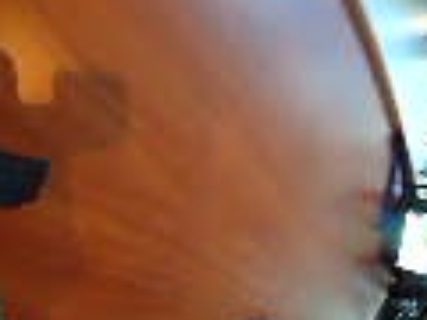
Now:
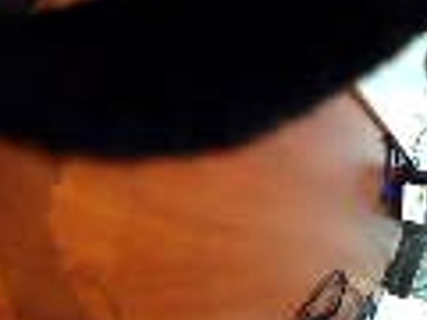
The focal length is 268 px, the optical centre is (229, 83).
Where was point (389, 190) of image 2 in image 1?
[387, 220]
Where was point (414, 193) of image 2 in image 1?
[419, 227]
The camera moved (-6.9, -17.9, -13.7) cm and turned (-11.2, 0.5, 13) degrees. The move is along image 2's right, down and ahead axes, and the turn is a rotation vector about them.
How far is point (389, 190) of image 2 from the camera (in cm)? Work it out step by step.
In image 1: (387, 220)
Lens distortion: too large to triangulate
Depth ~ 59.5 cm
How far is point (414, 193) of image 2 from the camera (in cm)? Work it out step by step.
In image 1: (419, 227)
Lens distortion: too large to triangulate
Depth ~ 57.6 cm
